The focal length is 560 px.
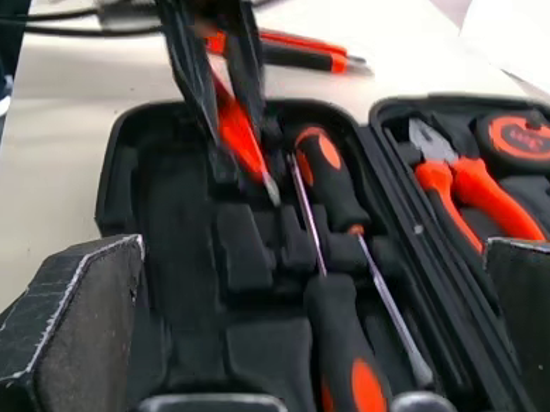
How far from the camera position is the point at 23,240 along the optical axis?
0.27 meters

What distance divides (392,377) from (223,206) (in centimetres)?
11.0

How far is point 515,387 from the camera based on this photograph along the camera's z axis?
203 mm

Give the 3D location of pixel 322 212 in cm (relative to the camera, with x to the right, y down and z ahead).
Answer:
(2.4, 0.3, 27.8)

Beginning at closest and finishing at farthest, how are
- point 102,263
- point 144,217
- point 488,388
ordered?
point 102,263 < point 488,388 < point 144,217

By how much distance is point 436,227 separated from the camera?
0.868 ft

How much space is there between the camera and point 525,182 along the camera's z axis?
307mm

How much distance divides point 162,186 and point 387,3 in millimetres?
391

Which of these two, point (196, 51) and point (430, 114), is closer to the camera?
point (196, 51)

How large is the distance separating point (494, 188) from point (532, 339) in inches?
8.82

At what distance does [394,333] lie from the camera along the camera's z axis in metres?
0.23

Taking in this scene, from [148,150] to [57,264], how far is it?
0.799 feet

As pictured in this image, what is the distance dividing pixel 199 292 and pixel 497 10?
38.0cm

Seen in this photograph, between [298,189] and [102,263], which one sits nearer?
[102,263]

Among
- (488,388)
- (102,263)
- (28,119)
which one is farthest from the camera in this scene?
(28,119)

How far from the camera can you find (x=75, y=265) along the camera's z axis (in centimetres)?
7.4

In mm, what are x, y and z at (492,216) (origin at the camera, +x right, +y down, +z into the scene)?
(114, 5, 289)

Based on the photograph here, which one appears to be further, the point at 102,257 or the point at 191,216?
the point at 191,216

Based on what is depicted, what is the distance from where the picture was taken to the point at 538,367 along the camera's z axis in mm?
83

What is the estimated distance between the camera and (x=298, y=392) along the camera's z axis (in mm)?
195

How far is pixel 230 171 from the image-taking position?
0.957ft

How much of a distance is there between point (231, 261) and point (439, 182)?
0.12 m

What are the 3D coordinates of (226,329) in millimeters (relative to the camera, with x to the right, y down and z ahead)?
(-19, 49, 220)
